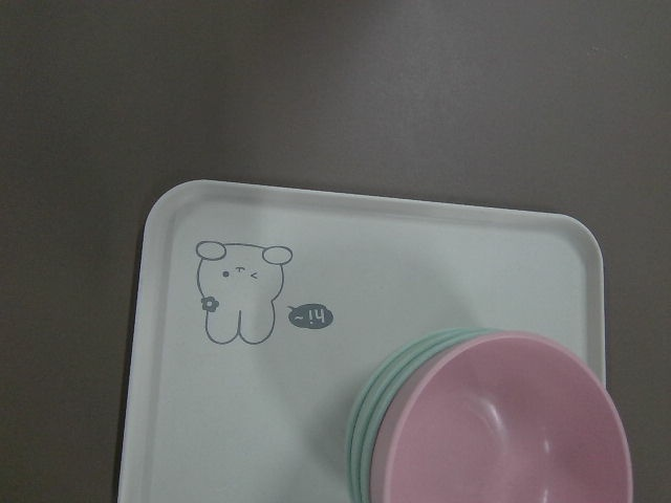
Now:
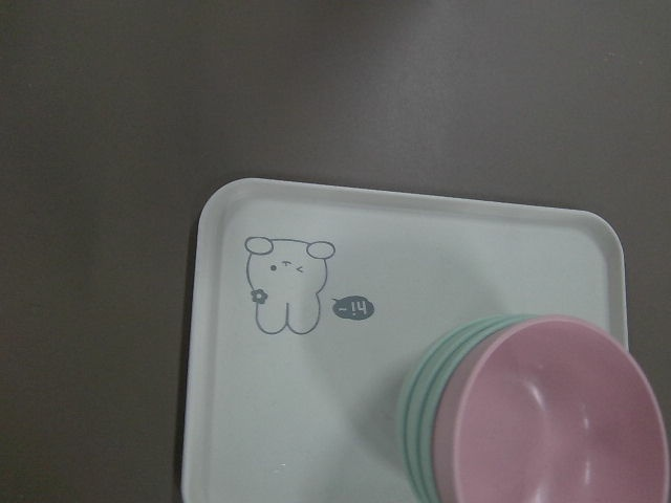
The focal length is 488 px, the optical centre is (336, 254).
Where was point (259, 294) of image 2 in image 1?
[210, 302]
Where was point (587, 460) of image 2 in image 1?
[551, 485]
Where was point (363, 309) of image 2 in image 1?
[321, 318]
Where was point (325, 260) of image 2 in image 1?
[282, 266]
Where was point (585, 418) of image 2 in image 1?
[550, 440]
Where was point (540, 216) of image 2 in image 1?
[514, 220]
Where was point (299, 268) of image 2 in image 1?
[253, 274]
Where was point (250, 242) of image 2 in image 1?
[201, 247]
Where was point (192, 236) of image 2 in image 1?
[139, 240]
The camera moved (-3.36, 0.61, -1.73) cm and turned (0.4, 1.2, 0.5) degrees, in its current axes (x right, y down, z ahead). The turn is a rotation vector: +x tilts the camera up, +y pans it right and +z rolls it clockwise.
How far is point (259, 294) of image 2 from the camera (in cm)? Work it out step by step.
Same point in image 1: (210, 302)
Lens distortion: small
Without the rotation = (210, 302) rotated by (-0.4, -1.2, -0.5) degrees = (199, 307)
Parallax in x = 199 - 259 = -60 px
Pixels from centre = 199 - 336 = -137 px
Depth = (focal length * move right - pixels from centre * move ahead) / parallax = (488 * (-3.36) - (-137) * (-1.73)) / (-60) = (-1639.68 - 237.01) / (-60) = -1876.69 / (-60) = 31.3 cm
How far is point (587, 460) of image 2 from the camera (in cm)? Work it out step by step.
Same point in image 1: (551, 485)
Lens distortion: small
Without the rotation = (551, 485) rotated by (-0.4, -1.2, -0.5) degrees = (542, 485)
Parallax in x = 542 - 587 = -45 px
Pixels from centre = 542 - 336 = 206 px
Depth = (focal length * move right - pixels from centre * move ahead) / parallax = (488 * (-3.36) - 206 * (-1.73)) / (-45) = (-1639.68 - (-356.38)) / (-45) = -1283.3 / (-45) = 28.5 cm
